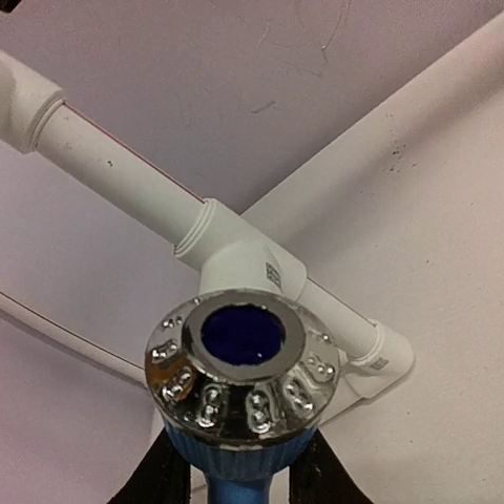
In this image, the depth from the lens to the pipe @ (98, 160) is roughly 13.3cm.
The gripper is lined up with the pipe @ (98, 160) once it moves 5.9cm to the left and 6.1cm up.
